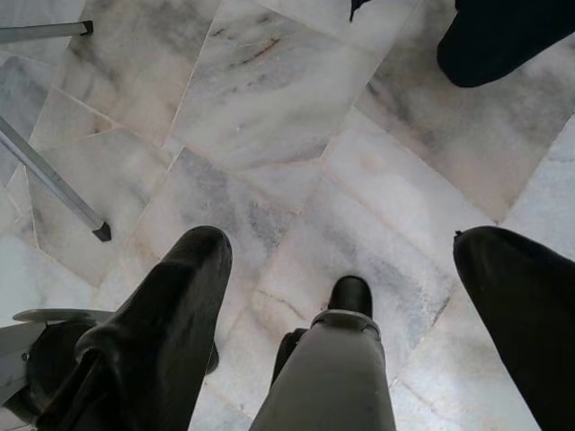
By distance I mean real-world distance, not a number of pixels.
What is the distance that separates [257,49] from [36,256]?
622 millimetres

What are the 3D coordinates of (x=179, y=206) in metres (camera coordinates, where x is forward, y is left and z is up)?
(0.696, 0.210, 0.015)

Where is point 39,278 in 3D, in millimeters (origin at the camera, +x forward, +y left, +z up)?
(741, 513, -134)

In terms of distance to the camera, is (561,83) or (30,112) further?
(30,112)

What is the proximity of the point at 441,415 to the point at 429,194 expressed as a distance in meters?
0.361

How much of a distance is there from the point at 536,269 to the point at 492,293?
0.015 metres

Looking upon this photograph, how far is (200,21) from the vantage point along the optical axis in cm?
72.7

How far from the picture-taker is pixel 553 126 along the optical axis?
23.16 inches

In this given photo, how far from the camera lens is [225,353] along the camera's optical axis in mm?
653

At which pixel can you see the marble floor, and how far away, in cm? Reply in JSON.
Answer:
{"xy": [269, 98], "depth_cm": 68.2}

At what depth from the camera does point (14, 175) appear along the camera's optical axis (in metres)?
0.780

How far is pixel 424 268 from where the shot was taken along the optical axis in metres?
0.602

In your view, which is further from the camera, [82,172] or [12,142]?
[82,172]

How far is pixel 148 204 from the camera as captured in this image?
0.709 m

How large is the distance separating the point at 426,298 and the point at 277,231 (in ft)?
0.912

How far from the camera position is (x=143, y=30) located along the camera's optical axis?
2.464 ft

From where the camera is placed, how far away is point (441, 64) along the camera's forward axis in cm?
54.8
